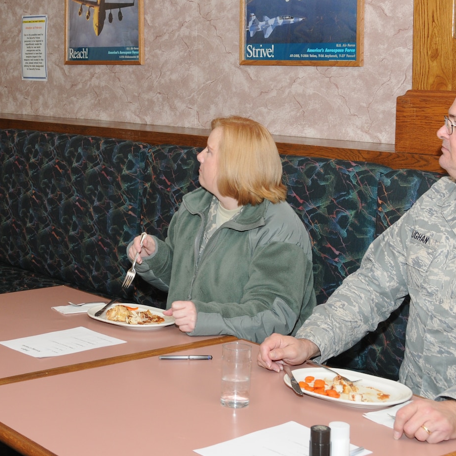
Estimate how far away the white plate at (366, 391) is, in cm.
169.8
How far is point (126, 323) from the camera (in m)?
2.23
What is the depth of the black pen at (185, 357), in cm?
189.3
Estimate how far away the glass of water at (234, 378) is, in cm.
161.0
